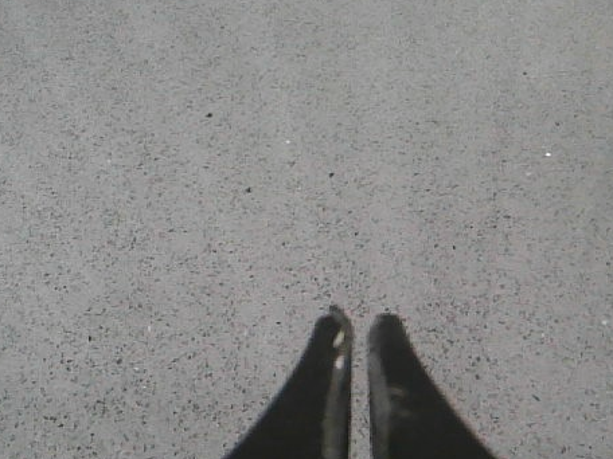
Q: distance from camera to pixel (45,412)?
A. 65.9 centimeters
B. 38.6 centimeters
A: B
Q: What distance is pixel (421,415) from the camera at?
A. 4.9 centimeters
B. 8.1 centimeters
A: B
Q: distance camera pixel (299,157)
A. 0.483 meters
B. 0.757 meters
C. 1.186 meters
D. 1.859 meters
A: A
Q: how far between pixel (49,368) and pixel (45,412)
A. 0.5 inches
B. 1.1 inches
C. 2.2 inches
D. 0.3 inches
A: B
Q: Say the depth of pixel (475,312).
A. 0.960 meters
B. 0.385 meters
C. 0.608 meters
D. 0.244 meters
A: B
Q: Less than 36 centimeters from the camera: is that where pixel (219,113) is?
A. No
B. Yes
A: A
